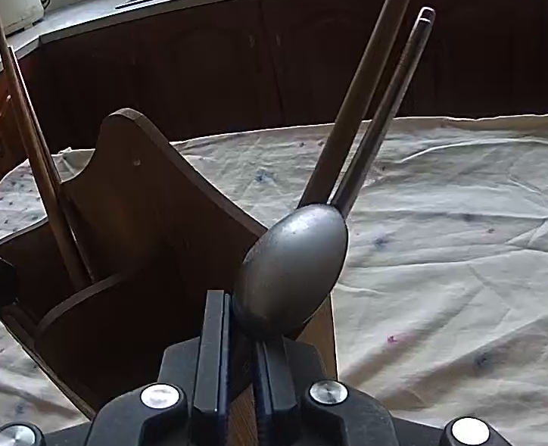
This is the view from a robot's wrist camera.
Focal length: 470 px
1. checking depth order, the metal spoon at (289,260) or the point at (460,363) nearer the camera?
The metal spoon at (289,260) is the nearer one.
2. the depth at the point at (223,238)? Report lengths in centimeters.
Looks like 14.9cm.
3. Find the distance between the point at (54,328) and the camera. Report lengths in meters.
0.144m from the camera.
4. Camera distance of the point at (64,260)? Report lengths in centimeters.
It's about 20.6cm away.
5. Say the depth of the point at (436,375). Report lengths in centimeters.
It's 24.7cm away.
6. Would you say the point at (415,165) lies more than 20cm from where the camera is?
yes
